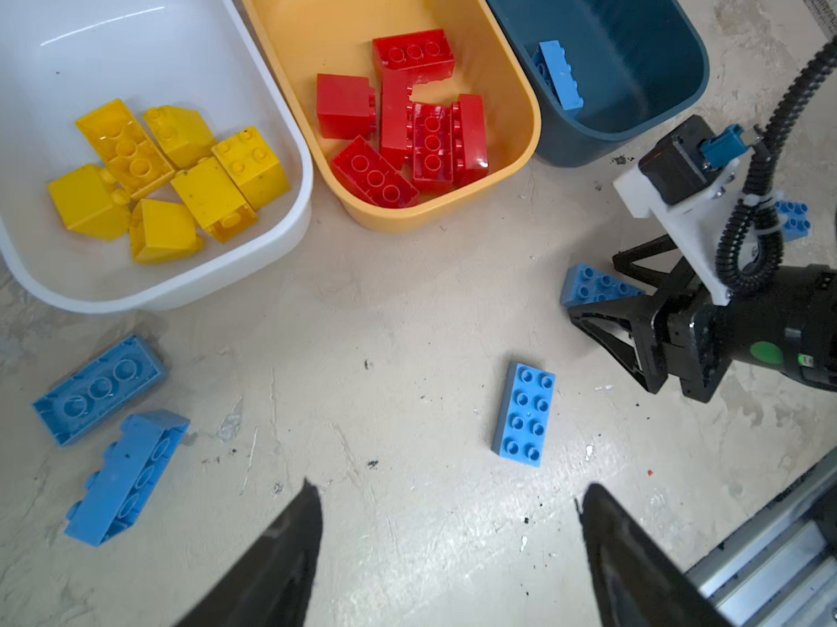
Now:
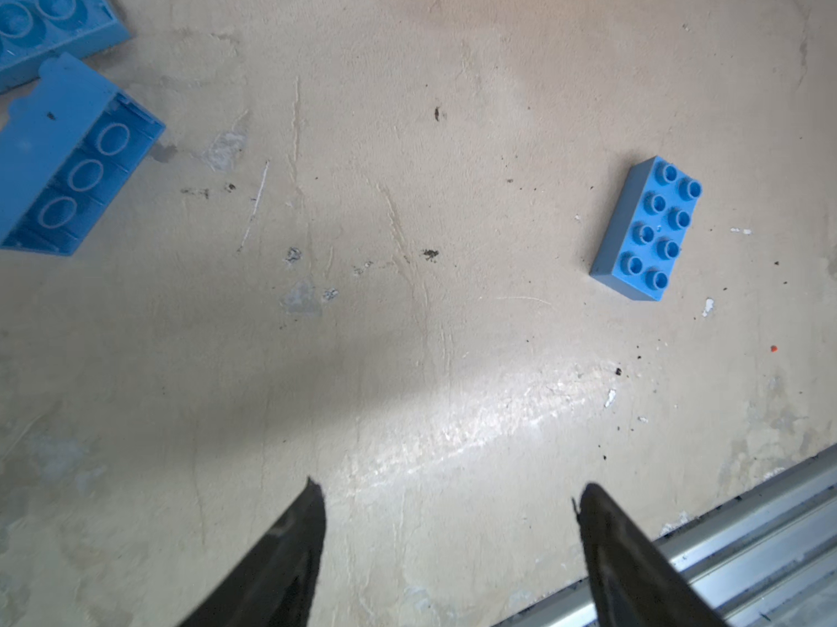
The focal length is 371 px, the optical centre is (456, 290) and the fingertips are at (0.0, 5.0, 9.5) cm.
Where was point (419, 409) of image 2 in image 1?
[377, 585]
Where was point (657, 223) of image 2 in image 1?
[527, 411]
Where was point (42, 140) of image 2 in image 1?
[124, 471]
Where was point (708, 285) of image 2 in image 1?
[586, 435]
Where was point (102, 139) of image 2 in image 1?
[155, 452]
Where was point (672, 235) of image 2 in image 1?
[539, 417]
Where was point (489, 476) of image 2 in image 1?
out of view
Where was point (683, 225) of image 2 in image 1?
[544, 409]
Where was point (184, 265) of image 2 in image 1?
[206, 513]
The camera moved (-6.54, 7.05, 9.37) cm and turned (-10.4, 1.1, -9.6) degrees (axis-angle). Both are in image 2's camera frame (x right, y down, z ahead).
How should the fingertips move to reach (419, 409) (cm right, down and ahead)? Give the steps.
Match in image 1: (377, 585)
Lens distortion: small
Corrected for the turn = (377, 585) rotated by (10.4, -1.1, 9.6) degrees = (341, 474)
Disparity in x = 341 - 419 = -78 px
Pixels from centre = 341 - 456 = -115 px
Depth = (focal length * move right - pixels from centre * move ahead) / disparity = (371 * (-6.54) - (-115) * 9.37) / (-78) = (-2426.34 - (-1077.55)) / (-78) = -1348.79 / (-78) = 17.3 cm
Right of the camera ≈ -1.7 cm
Down from the camera ≈ 5.2 cm
Offset = (right, down, depth) - fingertips = (-1.7, 5.2, 17.3) - (0.0, 5.0, 9.5) = (-1.7, 0.2, 7.8) cm
Between the fingers? no
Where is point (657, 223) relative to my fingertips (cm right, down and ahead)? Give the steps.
Match in image 1: (527, 411)
Lens distortion: small
Corrected for the turn = (527, 411) rotated by (10.4, -1.1, 9.6) degrees = (502, 349)
Disparity in x = 502 - 657 = -155 px
Pixels from centre = 502 - 456 = 46 px
Depth = (focal length * move right - pixels from centre * move ahead) / disparity = (371 * (-6.54) - 46 * 9.37) / (-155) = (-2426.34 - 431.02) / (-155) = -2857.36 / (-155) = 18.4 cm
Right of the camera ≈ 10.0 cm
Down from the camera ≈ -3.1 cm
Offset = (right, down, depth) - fingertips = (10.0, -3.1, 18.4) - (0.0, 5.0, 9.5) = (10.0, -8.1, 8.9) cm
Between the fingers? no
